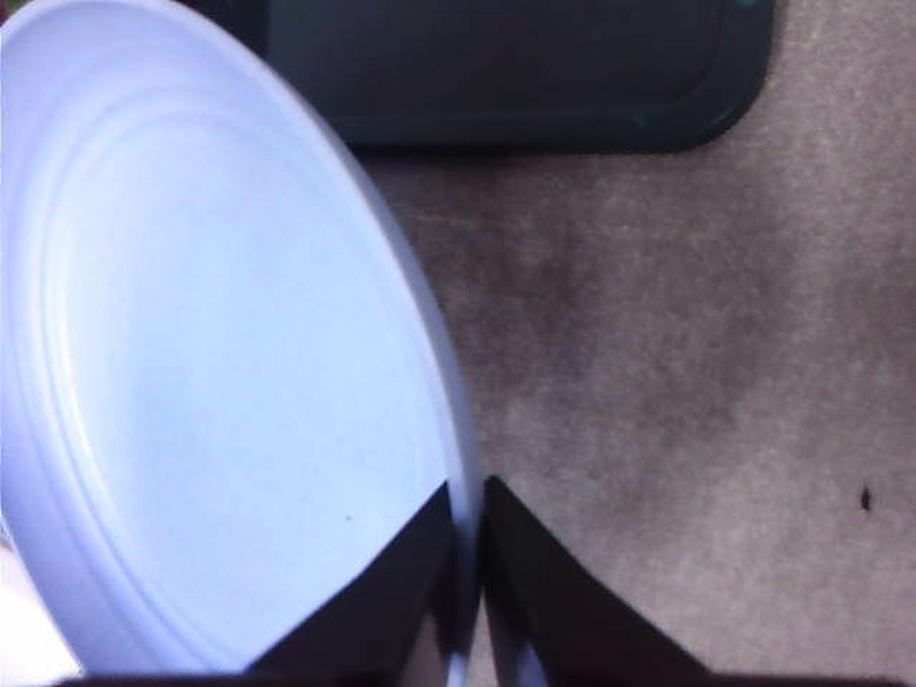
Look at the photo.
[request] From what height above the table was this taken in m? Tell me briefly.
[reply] The camera is at 0.193 meters.
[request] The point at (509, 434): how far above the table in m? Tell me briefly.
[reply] It's 0.000 meters up.
